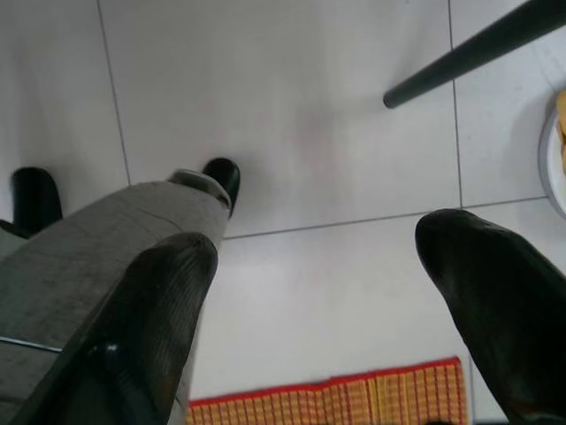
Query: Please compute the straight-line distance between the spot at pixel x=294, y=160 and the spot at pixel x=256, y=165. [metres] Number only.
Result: 0.065
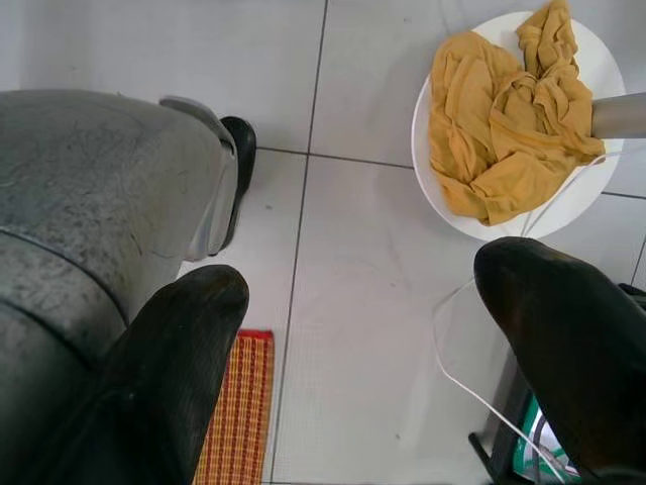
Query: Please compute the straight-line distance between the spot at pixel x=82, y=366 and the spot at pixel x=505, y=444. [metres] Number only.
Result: 0.775
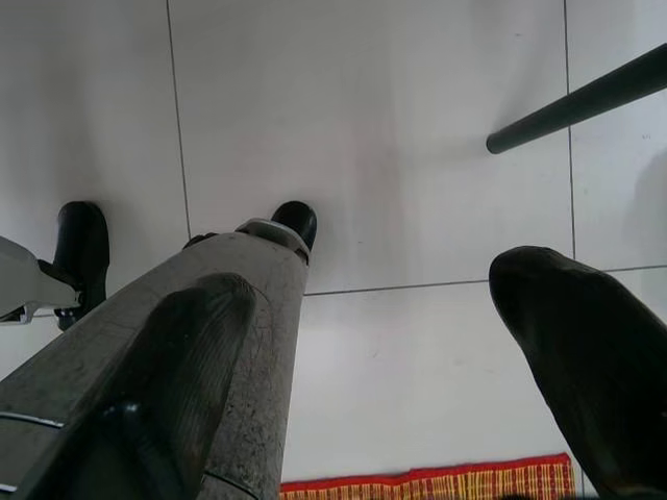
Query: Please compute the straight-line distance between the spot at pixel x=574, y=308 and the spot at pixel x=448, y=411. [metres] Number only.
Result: 0.624
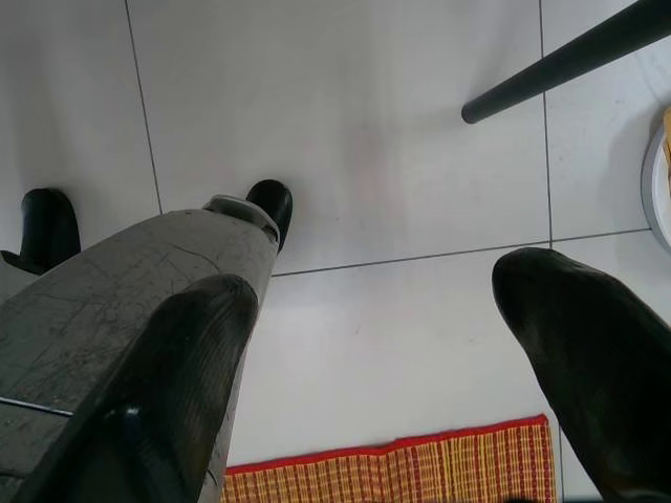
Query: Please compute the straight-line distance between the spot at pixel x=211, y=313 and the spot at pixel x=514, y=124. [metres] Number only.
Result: 0.628
